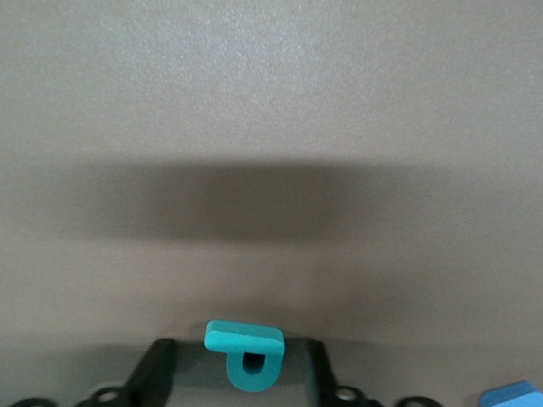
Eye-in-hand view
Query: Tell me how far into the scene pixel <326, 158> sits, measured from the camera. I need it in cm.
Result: approximately 13.7 centimetres
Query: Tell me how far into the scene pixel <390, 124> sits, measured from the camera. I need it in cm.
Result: approximately 13.5 centimetres
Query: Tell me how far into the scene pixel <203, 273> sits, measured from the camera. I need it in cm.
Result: approximately 14.3 centimetres
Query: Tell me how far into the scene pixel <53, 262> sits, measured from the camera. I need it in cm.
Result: approximately 13.9 centimetres
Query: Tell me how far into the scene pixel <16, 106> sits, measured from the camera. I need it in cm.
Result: approximately 12.8 centimetres
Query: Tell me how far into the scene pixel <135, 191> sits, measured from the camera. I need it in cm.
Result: approximately 13.6 centimetres
